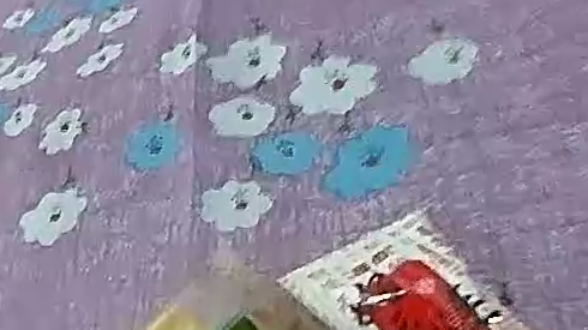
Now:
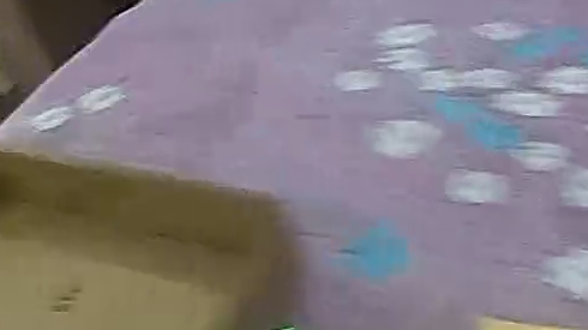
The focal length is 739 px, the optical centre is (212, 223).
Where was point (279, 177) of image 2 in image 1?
out of view
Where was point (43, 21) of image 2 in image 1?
out of view
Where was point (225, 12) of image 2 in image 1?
out of view
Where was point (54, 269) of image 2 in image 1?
out of view
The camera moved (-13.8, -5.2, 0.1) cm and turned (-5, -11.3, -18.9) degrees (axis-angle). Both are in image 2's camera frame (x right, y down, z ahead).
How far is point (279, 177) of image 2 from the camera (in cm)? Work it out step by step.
In image 1: out of view, so can't triangulate
Depth ≈ 34.5 cm
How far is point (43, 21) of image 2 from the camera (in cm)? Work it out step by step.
In image 1: out of view, so can't triangulate
Depth ≈ 139.9 cm
